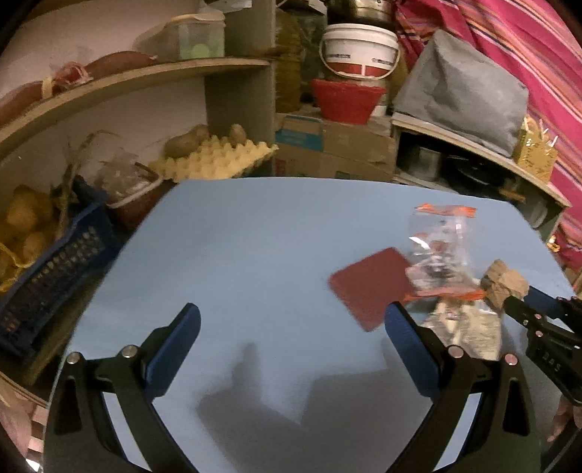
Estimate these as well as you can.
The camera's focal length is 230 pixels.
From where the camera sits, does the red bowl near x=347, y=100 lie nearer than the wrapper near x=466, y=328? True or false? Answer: False.
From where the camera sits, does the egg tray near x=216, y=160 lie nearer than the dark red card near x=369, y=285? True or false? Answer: False.
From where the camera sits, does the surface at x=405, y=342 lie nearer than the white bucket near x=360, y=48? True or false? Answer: True.
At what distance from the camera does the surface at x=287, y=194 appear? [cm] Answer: 32.1 centimeters.
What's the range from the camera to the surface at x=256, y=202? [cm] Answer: 30.6 centimeters.
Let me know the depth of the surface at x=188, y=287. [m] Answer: 0.201 meters.
